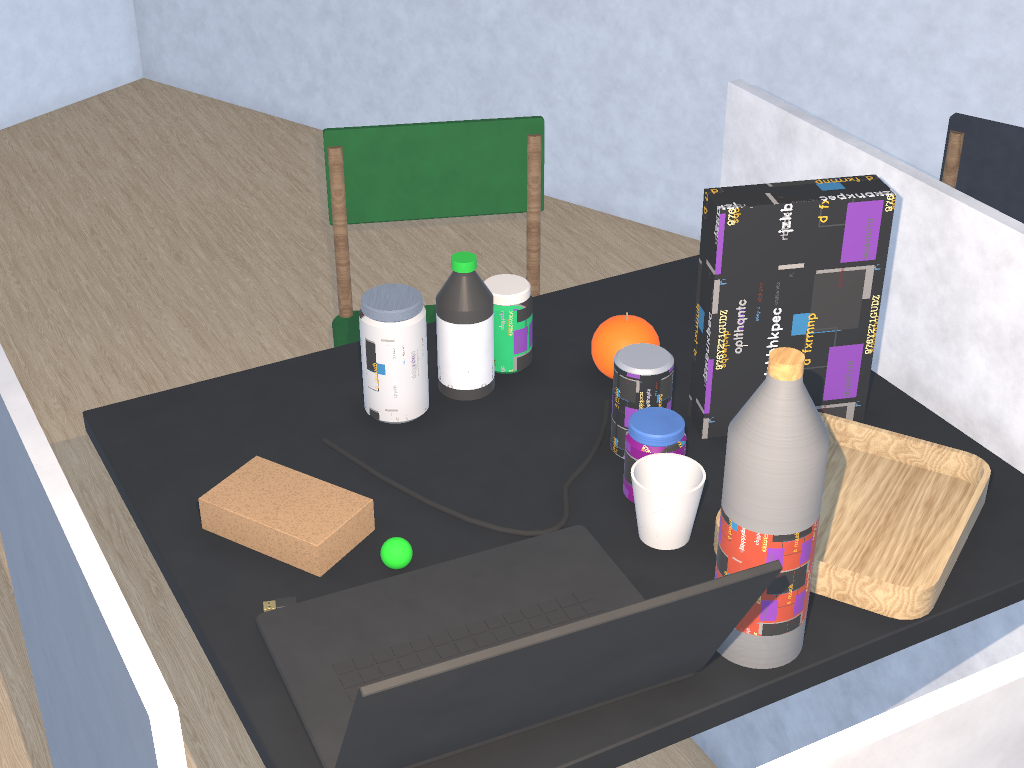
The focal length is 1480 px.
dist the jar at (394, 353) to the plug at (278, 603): 0.4 meters
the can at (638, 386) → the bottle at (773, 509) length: 0.4 meters
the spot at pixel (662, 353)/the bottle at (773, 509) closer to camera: The bottle at (773, 509)
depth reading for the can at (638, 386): 1.6 meters
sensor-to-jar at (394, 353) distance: 1.7 meters
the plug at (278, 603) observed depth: 1.4 meters
